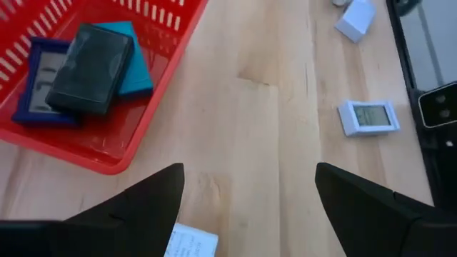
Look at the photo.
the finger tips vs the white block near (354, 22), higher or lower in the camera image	lower
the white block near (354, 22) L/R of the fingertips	right
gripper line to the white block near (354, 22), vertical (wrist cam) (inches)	3.3 up
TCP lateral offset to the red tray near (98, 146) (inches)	4.0 to the left
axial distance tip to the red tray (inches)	2.0
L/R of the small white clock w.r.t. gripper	right
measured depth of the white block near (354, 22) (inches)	10.8
